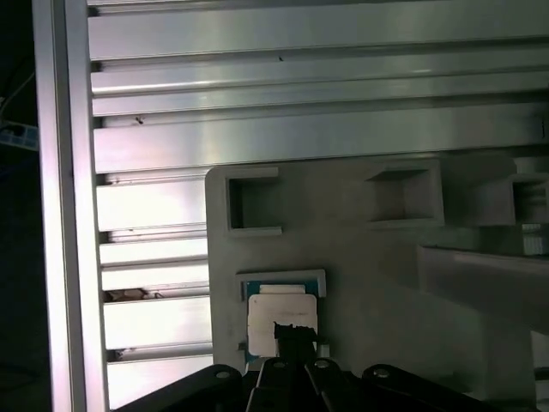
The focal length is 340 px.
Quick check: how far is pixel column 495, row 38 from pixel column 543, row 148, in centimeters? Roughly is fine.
That's roughly 9 cm.
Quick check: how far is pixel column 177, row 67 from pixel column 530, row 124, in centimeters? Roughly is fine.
That's roughly 26 cm.
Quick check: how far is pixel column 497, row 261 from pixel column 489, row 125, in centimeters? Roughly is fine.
That's roughly 13 cm.
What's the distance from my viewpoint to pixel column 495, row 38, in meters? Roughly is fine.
It's 0.25 m away.
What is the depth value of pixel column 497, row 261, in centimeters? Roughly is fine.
Maybe 15 cm.
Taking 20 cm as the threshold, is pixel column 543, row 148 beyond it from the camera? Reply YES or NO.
YES
